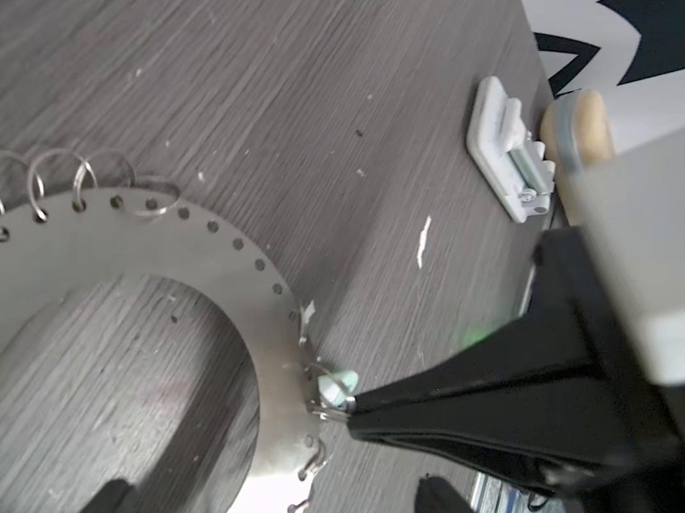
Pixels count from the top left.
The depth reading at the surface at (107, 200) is 134 millimeters.
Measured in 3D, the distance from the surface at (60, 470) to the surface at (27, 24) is 131 millimeters.
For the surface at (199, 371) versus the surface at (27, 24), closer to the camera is the surface at (27, 24).
